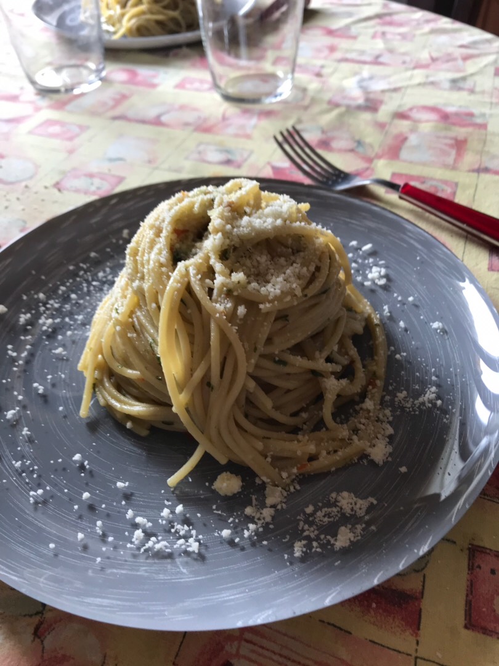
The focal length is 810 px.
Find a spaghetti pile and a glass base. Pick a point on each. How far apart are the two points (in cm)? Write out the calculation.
Spaghetti pile: at (238, 336), depth ≈ 35.9 cm
Glass base: at (255, 89), depth ≈ 56.3 cm
Difference in the image plane ≈ 17.1 cm
Depth difference = 56.3 - 35.9 = 20.4 cm
Distance = √(difference in the image plane² + depth difference²) = √(17.1² + 20.4²) = 26.6 cm
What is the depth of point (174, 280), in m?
0.357
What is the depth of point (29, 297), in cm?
39.2
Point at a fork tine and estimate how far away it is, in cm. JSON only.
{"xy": [316, 155], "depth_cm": 49.1}
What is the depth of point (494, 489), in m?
0.337
